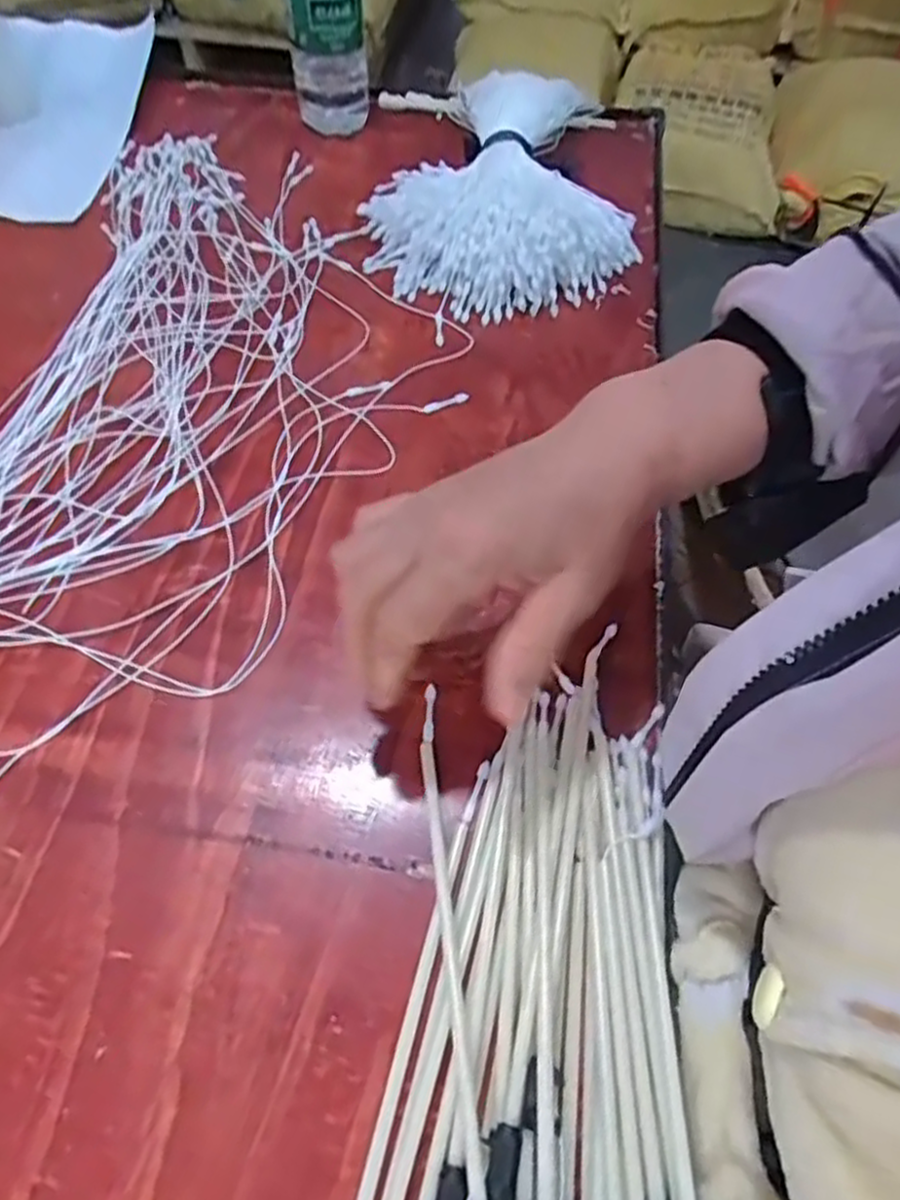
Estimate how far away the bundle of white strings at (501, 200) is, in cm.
59.0
